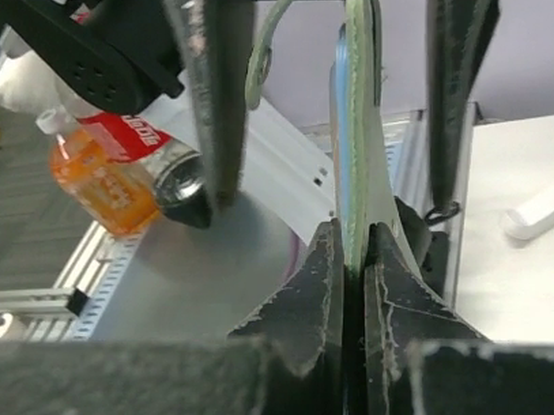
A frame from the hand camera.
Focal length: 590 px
Report the point-to-point distance between the surface at [474, 255] and the surface at [210, 22]. Measure in millimetres. Answer: 510
What's the camera's distance to the surface at [132, 223], in millimetres? Answer: 879
Do you think the surface at [535, 240] or the surface at [282, 212] is closer to the camera? Answer: surface at [282, 212]
depth from camera for the surface at [210, 22]
Measure in millimetres. Answer: 141
The surface at [282, 212] to the surface at [293, 165], how far, in millimetres? Answer: 40
